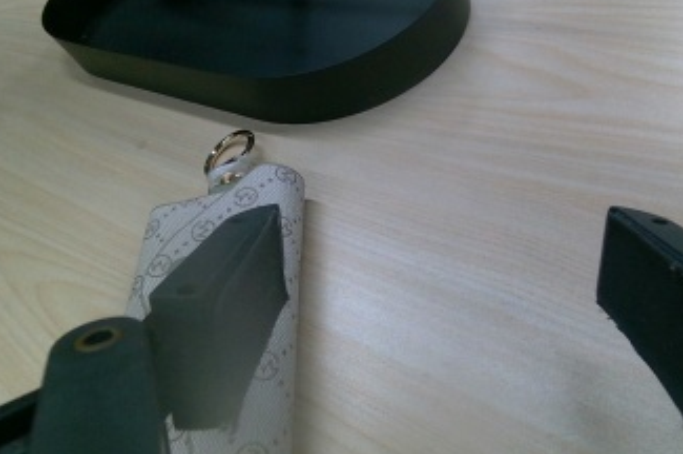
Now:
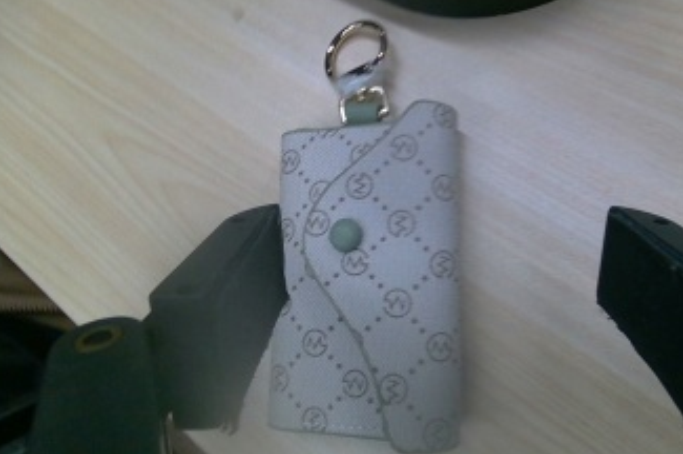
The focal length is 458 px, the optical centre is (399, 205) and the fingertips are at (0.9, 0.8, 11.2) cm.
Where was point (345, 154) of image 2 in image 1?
[199, 213]
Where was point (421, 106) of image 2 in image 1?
[264, 166]
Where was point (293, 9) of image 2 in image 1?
[187, 134]
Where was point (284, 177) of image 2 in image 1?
[144, 242]
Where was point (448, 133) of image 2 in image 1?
[289, 187]
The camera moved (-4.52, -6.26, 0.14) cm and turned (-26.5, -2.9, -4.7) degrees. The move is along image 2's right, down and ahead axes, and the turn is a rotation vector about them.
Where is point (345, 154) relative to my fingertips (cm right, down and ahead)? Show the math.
Match in image 1: (199, 213)
Lens distortion: small
Without the rotation = (199, 213) rotated by (26.5, 2.9, 4.7) degrees = (214, -29)
Disparity in y = -29 - 154 = -183 px
Pixels from centre = -29 - 205 = -234 px
Depth = (focal length × move down - pixels from centre × move ahead) / disparity = (458 × (-6.26) - (-234) × 0.14) / (-183) = (-2867.08 - (-32.76)) / (-183) = -2834.32 / (-183) = 15.5 cm
Right of the camera = (x - centre x) × depth / focal length = (345 - 399) × 15.5 / 458 = -1.8 cm
Down from the camera = (y - centre y) × depth / focal length = (154 - 205) × 15.5 / 458 = -1.7 cm
Offset = (right, down, depth) - fingertips = (-1.8, -1.7, 15.5) - (0.9, 0.8, 11.2) = (-2.7, -2.5, 4.3) cm
Between the fingers? no
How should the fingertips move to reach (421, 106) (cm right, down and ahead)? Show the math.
Match in image 1: (264, 166)
Lens distortion: small
Without the rotation = (264, 166) rotated by (26.5, 2.9, 4.7) degrees = (282, -84)
Disparity in y = -84 - 106 = -190 px
Pixels from centre = -84 - 205 = -289 px
Depth = (focal length × move down - pixels from centre × move ahead) / disparity = (458 × (-6.26) - (-289) × 0.14) / (-190) = (-2867.08 - (-40.46)) / (-190) = -2826.62 / (-190) = 14.9 cm
Right of the camera = (x - centre x) × depth / focal length = (421 - 399) × 14.9 / 458 = 0.7 cm
Down from the camera = (y - centre y) × depth / focal length = (106 - 205) × 14.9 / 458 = -3.2 cm
Offset = (right, down, depth) - fingertips = (0.7, -3.2, 14.9) - (0.9, 0.8, 11.2) = (-0.2, -4.0, 3.7) cm
Between the fingers? no
